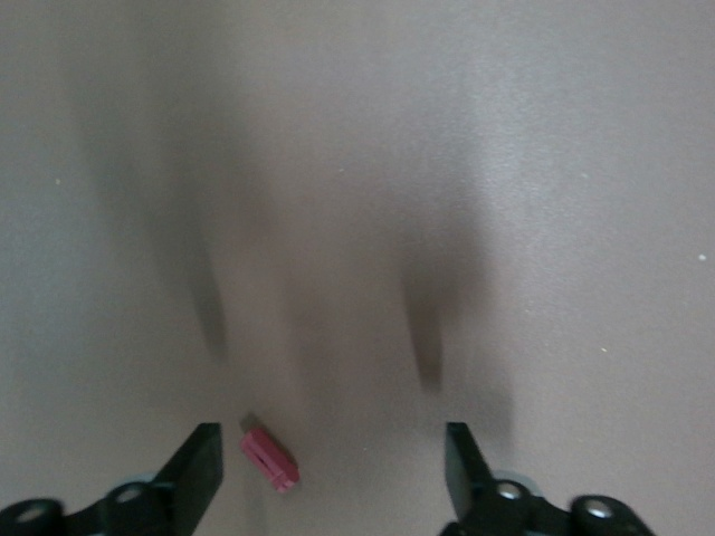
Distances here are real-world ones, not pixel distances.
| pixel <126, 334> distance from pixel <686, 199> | 21.9 cm |
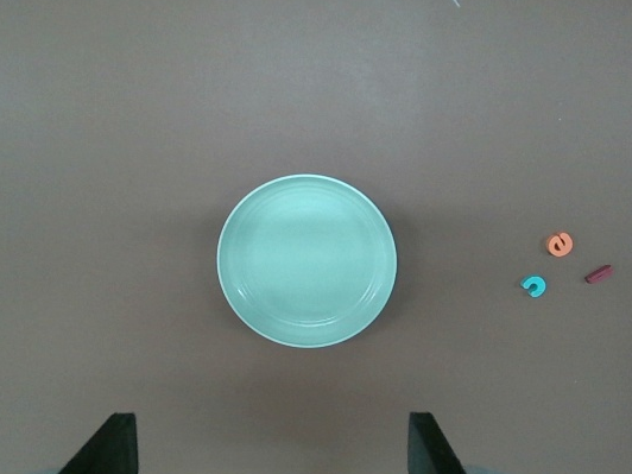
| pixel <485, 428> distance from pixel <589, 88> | 40.4 cm |
